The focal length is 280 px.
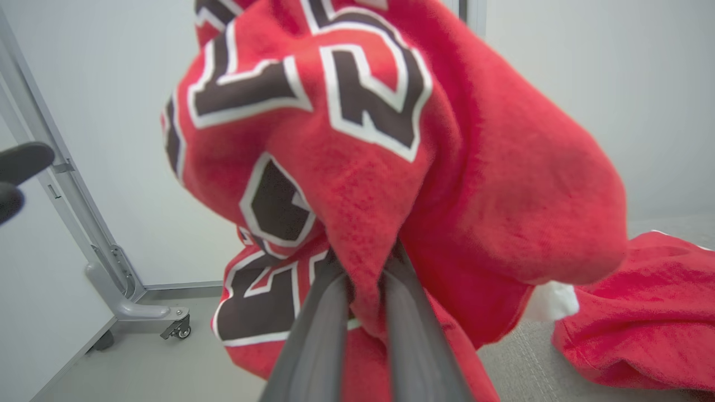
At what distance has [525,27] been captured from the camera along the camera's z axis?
0.506 m

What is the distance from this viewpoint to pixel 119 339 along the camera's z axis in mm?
724

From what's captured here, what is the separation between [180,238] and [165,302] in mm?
251

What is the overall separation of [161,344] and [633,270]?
37.26 inches

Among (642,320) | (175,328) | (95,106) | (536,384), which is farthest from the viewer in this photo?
(175,328)

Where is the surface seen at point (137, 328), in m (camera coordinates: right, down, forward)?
(-0.616, 0.361, 0.735)

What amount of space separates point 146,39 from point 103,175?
362mm

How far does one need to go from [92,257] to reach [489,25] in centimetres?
103.9

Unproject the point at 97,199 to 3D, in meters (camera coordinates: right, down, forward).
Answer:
(-0.687, -0.002, 0.691)

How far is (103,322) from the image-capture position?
0.661 m

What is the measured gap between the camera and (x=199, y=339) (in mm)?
700

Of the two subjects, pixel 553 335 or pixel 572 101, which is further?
pixel 572 101

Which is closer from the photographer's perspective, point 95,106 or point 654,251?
point 654,251

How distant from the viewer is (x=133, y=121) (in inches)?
23.94

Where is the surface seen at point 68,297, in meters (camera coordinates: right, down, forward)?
(-0.664, 0.225, 0.589)

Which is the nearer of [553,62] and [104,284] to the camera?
[553,62]

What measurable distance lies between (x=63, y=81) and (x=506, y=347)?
95.9 centimetres

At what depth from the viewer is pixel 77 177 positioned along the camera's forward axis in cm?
65.7

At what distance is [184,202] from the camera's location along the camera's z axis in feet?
2.265

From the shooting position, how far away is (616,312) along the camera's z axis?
0.178 m

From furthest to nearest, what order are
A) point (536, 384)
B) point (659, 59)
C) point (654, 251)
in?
1. point (659, 59)
2. point (536, 384)
3. point (654, 251)

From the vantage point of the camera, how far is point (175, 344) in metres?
0.694

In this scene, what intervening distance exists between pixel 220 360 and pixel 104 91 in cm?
67.2
